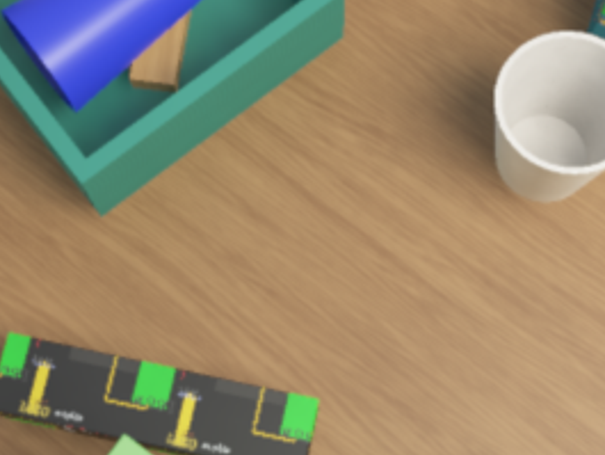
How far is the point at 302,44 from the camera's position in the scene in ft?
2.832

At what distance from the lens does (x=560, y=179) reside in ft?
2.603

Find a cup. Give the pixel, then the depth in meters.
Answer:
(565, 113), 0.875 meters

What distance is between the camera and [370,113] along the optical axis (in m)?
0.892

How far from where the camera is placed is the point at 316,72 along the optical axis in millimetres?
900
